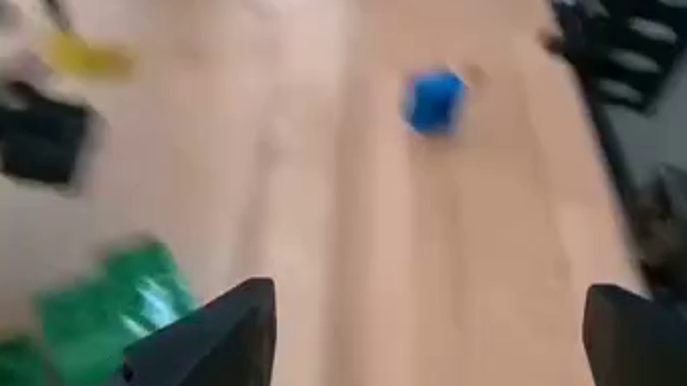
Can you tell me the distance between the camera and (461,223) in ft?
1.297

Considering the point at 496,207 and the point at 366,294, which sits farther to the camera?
the point at 496,207

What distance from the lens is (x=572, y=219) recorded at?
0.412 m

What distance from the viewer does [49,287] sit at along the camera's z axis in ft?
1.054

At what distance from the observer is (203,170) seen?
396 millimetres

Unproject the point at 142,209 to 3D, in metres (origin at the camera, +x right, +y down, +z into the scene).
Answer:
(-0.111, 0.009, 0.366)

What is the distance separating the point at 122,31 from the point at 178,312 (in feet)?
0.878

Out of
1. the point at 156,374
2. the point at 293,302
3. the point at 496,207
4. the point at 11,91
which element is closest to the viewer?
the point at 156,374

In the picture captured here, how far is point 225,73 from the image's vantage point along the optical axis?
1.535ft

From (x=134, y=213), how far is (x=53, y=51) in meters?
0.164

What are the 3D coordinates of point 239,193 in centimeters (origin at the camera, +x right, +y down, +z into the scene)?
(-6.0, 0.0, 38.7)

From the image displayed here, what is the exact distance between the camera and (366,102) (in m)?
0.470

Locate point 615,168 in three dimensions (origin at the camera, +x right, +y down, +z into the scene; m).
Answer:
(0.192, -0.017, 0.454)

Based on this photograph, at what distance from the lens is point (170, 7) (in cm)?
52.0

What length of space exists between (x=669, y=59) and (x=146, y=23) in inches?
23.10

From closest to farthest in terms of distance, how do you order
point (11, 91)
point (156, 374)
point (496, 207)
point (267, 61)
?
1. point (156, 374)
2. point (11, 91)
3. point (496, 207)
4. point (267, 61)

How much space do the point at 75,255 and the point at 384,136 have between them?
0.208m

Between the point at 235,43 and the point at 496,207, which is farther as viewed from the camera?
the point at 235,43

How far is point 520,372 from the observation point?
32.5cm

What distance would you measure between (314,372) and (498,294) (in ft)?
0.378

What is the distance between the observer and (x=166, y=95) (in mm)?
441

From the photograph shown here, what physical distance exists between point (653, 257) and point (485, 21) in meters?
0.287

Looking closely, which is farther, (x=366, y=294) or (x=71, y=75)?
(x=71, y=75)
